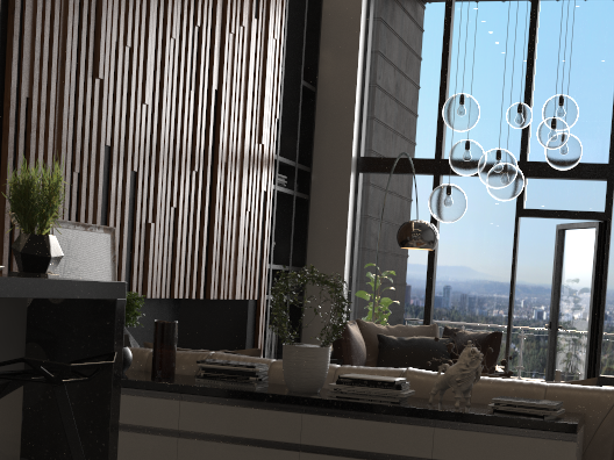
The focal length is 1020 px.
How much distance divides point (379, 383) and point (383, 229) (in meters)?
6.38

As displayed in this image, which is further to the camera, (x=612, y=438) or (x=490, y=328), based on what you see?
(x=490, y=328)

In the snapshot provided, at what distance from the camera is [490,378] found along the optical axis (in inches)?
178

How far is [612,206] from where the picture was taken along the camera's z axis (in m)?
9.75

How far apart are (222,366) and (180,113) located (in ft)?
10.8

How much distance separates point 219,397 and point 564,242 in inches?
271

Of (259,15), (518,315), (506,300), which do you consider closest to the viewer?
(259,15)

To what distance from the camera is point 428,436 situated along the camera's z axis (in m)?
4.10

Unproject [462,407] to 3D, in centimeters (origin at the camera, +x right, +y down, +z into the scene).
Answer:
(66, 75, 424)

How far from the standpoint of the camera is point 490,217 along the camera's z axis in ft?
33.6

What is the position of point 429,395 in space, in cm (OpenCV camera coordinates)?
(55, 75, 452)

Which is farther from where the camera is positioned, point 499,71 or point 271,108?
point 499,71

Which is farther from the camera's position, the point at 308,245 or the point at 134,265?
the point at 308,245

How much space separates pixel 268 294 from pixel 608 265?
3.33m

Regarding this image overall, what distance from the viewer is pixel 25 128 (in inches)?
227

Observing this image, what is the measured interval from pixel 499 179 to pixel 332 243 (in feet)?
14.9

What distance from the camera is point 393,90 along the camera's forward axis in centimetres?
1068

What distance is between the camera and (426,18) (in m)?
10.6

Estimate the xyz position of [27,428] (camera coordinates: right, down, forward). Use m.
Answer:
(-0.83, 0.59, 3.02)

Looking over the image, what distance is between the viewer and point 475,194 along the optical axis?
10.3m

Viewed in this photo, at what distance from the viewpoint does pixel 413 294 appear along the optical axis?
10452 millimetres

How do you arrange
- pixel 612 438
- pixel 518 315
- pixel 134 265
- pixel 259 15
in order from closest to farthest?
pixel 612 438 → pixel 134 265 → pixel 259 15 → pixel 518 315

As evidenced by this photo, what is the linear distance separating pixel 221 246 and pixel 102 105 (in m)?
2.06
